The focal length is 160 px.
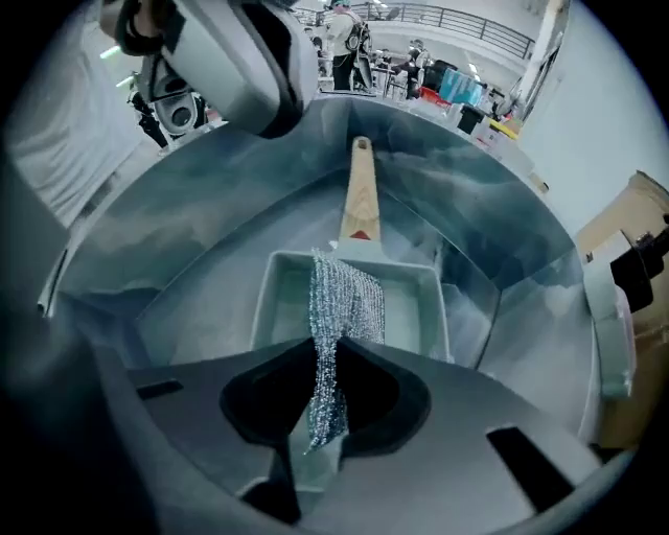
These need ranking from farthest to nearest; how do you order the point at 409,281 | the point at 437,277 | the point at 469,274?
the point at 469,274, the point at 409,281, the point at 437,277

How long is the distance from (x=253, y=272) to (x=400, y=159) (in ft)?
0.776

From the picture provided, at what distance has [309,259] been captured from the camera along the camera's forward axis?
144 millimetres

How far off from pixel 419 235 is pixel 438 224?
3.9 cm

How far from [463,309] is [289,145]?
0.298 meters

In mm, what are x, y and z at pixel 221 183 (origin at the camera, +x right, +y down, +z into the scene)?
(-117, -81, 134)

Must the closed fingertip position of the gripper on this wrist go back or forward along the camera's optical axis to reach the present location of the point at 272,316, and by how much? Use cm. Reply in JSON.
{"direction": "forward", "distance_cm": 3.2}

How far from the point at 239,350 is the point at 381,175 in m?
0.293

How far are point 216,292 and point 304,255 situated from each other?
111 millimetres

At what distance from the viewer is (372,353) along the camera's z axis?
7.5 cm

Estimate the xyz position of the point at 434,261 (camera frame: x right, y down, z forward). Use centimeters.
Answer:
(13.5, 0.1, 18.9)

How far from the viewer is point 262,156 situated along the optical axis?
14.9 centimetres

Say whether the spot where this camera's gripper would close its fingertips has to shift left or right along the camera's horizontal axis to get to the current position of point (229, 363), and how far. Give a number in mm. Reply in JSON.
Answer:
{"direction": "left", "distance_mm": 41}

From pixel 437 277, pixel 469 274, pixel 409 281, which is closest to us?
pixel 437 277

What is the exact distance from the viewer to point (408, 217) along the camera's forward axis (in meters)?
0.219

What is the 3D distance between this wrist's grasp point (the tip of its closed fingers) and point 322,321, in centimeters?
1.1

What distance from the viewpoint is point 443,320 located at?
0.119 meters

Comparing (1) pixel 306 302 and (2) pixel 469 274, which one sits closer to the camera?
(1) pixel 306 302

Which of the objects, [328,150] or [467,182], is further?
[328,150]

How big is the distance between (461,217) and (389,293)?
0.474 feet

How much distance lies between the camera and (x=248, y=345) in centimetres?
13.1

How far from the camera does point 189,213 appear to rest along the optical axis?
0.125 meters

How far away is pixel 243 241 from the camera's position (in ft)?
0.589

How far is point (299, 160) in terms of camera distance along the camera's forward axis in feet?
0.622

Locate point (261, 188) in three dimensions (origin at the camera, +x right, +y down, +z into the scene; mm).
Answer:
(-90, -91, 178)

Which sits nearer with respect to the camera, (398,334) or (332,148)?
(398,334)

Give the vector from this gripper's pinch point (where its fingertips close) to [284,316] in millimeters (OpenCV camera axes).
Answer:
(-40, 1, 39)
